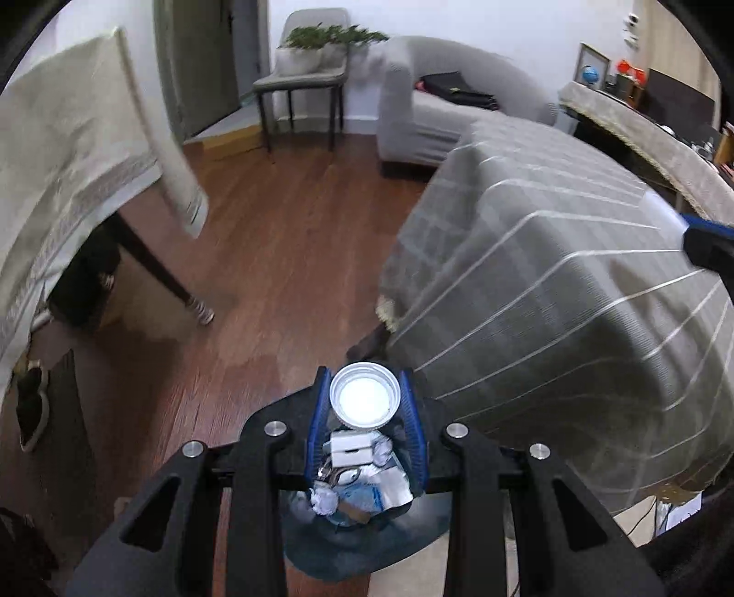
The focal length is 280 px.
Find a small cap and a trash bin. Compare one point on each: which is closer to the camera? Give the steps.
Small cap: pixel (365, 400), depth ~ 11.0 cm
Trash bin: pixel (358, 542), depth ~ 37.9 cm
Compare the depths: 11.0 < 37.9
Answer: small cap
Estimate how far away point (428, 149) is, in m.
0.955
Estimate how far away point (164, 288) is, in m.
0.732
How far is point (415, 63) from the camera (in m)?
0.973
